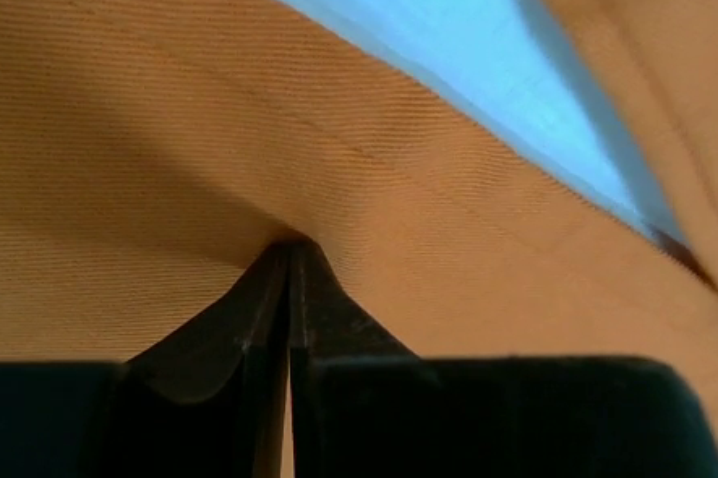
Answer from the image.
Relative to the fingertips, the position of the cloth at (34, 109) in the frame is higher.
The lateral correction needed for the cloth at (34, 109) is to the left.
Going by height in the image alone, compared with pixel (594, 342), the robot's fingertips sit higher.
